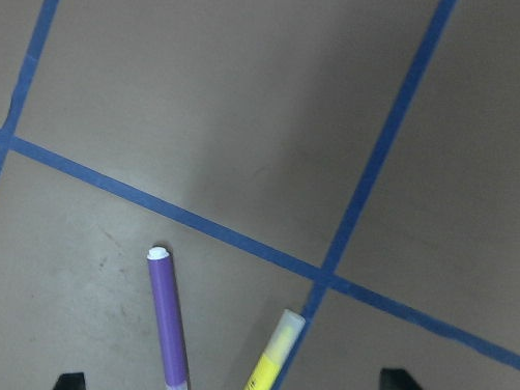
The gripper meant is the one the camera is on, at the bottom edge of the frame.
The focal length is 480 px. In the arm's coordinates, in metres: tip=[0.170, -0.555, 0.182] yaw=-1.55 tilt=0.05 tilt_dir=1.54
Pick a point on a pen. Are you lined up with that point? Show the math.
Pen: pixel (161, 267)
Spot straight below the gripper: (223, 262)
Error right in the picture ~ -0.043 m
Error up in the picture ~ 0.000 m
Picture right, in the arm's axes = (cos(yaw), sin(yaw)) = (cos(-1.55), sin(-1.55)) = (0.021, -1.000)
Picture up, in the arm's axes = (-sin(yaw), cos(yaw)) = (1.000, 0.021)
Move = error right * picture right + error up * picture up = -0.043 * (0.021, -1.000) + 0.000 * (1.000, 0.021) = (-0.001, 0.043) m
New position = tip + move = (0.170, -0.555) + (-0.001, 0.043) = (0.169, -0.512) m
Distance to move = sqrt((-0.001)**2 + 0.043**2) = 0.043 m
Lined up (within 0.02 m)? 0.043 >= 0.02, so no
